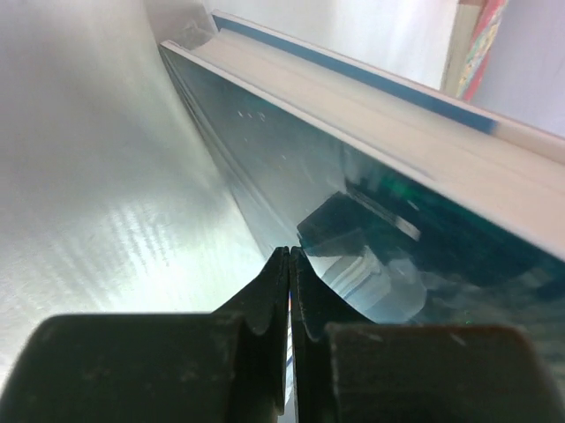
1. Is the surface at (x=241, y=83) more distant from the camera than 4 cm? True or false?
true
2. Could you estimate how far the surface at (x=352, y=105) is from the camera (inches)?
approx. 3.5 in
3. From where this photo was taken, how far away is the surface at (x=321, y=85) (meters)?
approx. 0.095 m
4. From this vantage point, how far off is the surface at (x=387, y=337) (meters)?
approx. 0.032 m
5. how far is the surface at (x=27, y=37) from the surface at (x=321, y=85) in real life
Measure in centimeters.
approx. 7.0 cm
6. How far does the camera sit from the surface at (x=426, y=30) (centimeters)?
approx. 28.3 cm
